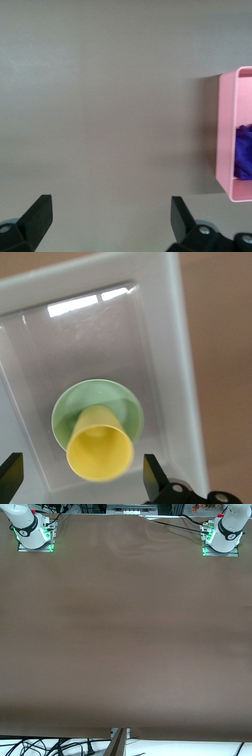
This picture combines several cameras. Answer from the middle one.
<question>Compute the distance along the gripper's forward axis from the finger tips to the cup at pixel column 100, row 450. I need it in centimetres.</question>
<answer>11.0</answer>
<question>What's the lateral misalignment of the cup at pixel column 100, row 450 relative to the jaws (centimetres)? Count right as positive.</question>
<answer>1.4</answer>
